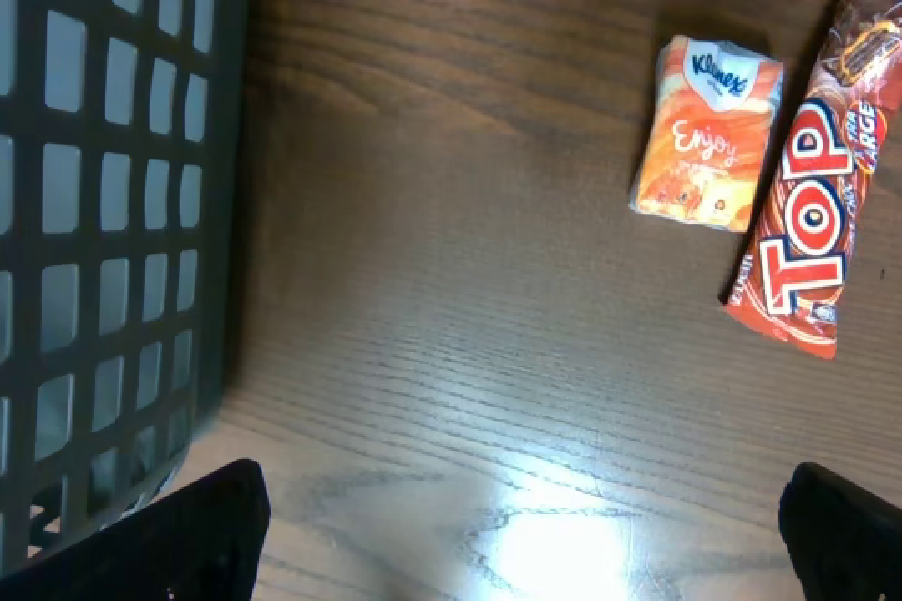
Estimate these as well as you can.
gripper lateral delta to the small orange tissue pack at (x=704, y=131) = 7.7cm right
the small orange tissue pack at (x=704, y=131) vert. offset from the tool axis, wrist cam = 3.7cm up
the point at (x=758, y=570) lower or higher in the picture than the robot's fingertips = lower
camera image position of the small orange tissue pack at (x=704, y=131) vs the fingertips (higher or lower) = higher
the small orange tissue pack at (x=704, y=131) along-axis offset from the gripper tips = 16.4cm
